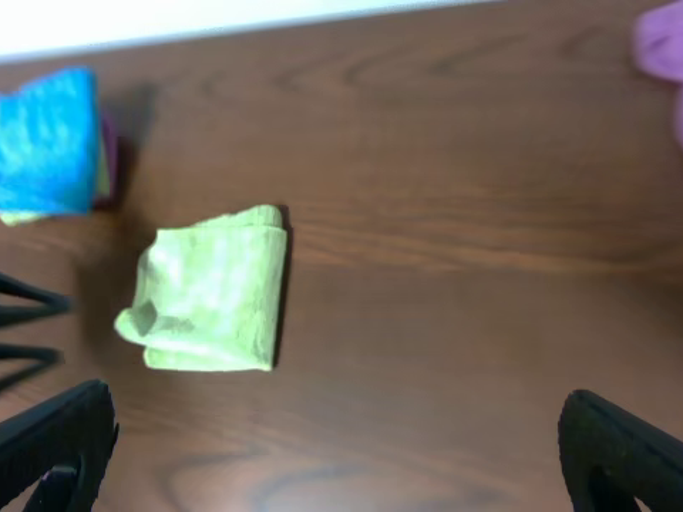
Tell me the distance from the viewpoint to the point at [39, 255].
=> Around 57.5 centimetres.
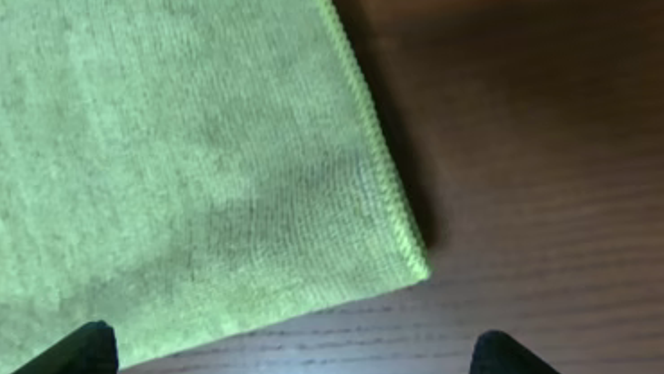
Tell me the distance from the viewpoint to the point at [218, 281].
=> Around 17.7 centimetres.
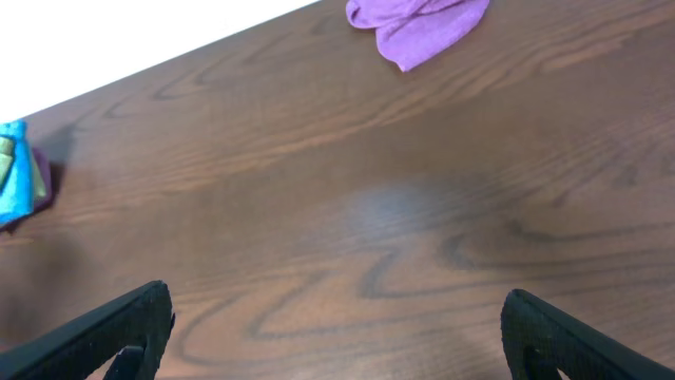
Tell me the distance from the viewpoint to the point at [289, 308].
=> Around 38.5 centimetres.
